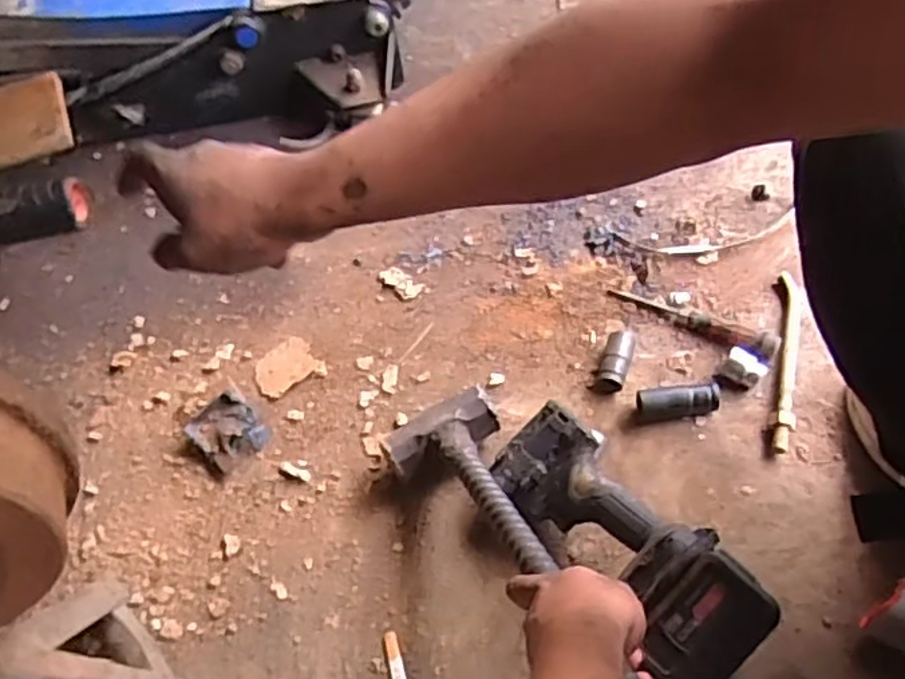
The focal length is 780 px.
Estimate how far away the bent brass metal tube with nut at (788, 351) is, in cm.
81.7
